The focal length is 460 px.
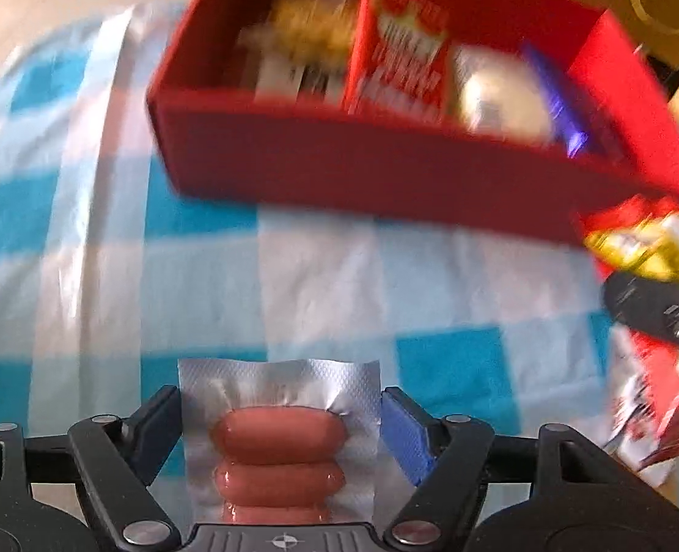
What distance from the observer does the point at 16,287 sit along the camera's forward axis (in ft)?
0.604

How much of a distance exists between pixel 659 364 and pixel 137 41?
1.085ft

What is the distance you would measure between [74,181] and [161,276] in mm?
79

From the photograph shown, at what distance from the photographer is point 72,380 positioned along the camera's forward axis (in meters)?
0.171

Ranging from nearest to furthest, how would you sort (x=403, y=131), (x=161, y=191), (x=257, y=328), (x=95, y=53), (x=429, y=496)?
1. (x=429, y=496)
2. (x=403, y=131)
3. (x=257, y=328)
4. (x=161, y=191)
5. (x=95, y=53)

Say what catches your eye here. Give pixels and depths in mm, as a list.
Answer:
- sausage pack [278, 430]: 133 mm

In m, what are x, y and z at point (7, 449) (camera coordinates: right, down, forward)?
(-0.065, 0.035, 0.069)

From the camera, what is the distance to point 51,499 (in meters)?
0.144

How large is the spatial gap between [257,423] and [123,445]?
1.89 inches

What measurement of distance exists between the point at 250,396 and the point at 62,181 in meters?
0.166

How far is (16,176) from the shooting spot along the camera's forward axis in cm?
20.9

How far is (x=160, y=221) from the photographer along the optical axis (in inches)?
8.20

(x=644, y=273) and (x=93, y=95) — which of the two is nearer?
(x=644, y=273)

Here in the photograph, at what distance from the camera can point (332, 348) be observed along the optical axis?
0.195 m

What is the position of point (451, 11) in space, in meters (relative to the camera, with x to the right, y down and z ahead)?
(0.085, -0.188, 0.281)

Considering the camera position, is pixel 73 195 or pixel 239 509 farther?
pixel 73 195

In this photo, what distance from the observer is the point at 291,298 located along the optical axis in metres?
0.202

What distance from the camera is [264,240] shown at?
0.212 metres
